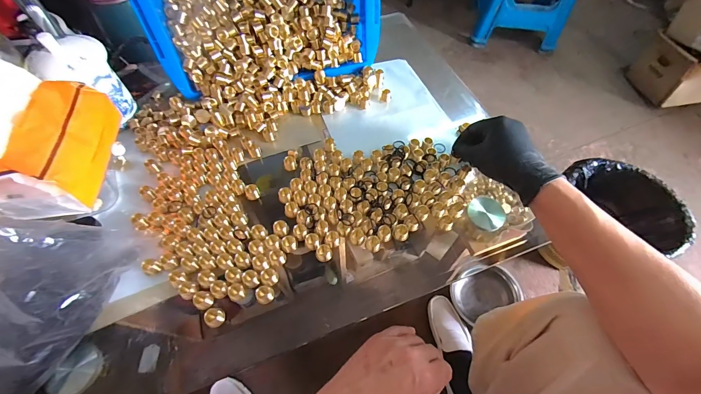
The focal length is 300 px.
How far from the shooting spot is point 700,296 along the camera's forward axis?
0.276 metres

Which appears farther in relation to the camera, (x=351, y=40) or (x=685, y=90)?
(x=685, y=90)

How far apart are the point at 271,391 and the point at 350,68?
27.87 inches

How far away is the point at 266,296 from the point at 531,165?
1.173 ft

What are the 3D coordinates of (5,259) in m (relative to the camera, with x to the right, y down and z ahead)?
(-0.276, 0.050, 0.241)

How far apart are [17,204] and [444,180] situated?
52.0cm

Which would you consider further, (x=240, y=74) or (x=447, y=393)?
(x=447, y=393)

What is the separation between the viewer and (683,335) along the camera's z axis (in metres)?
0.273

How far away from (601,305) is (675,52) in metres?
1.394

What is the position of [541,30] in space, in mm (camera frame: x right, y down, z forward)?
(849, -742, 1347)

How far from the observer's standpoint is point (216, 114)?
0.492 m

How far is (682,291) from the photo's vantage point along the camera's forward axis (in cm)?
27.8

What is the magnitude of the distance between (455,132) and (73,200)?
0.537 meters

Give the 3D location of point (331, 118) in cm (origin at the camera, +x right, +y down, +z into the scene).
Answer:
(-3.5, -14.4, 55.4)

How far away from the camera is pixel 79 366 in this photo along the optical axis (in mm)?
339

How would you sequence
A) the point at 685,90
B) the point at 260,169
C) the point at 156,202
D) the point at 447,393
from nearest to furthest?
the point at 156,202, the point at 447,393, the point at 260,169, the point at 685,90

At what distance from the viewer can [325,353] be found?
2.371 ft

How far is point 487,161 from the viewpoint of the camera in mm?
407

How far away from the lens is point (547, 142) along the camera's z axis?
3.813 feet

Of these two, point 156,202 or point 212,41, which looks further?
point 212,41

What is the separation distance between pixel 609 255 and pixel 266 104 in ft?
1.687

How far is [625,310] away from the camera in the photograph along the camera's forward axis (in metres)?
0.307

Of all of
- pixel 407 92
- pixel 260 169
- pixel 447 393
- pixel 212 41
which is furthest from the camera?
pixel 260 169
